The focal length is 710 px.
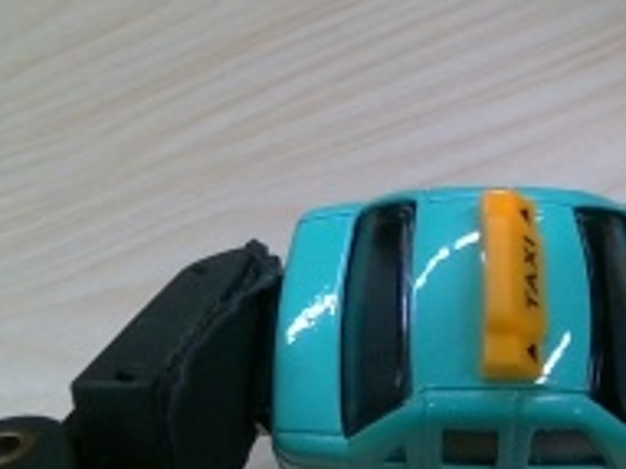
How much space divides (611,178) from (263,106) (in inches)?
3.73

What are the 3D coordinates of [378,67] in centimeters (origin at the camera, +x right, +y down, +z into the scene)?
(1.9, -4.7, 20.2)

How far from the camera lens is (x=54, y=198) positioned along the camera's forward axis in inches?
7.67

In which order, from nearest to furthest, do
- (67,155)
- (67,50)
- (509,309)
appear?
(509,309)
(67,155)
(67,50)

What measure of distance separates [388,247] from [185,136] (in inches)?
5.13

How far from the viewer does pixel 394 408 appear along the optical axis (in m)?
0.069

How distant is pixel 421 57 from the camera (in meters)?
0.201

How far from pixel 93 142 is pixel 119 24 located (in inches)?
1.81

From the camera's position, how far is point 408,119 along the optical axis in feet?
0.621

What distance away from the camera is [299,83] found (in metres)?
0.203

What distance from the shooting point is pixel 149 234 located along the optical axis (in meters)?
0.183

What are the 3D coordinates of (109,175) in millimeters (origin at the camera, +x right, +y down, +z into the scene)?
(-51, -15, 196)

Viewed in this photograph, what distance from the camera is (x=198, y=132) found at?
0.199 meters

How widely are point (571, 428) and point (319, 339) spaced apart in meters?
0.027

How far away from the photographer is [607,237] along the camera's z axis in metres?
0.074

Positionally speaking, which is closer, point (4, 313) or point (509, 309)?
point (509, 309)

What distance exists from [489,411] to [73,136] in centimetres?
16.8

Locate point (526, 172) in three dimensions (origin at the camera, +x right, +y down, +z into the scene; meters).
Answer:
(0.054, -0.016, 0.173)

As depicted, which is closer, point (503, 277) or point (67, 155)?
point (503, 277)

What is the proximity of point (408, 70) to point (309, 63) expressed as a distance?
2.8 centimetres

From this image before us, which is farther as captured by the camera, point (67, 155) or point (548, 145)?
point (67, 155)

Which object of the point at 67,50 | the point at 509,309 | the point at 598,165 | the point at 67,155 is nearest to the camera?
the point at 509,309

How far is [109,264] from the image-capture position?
0.180 metres
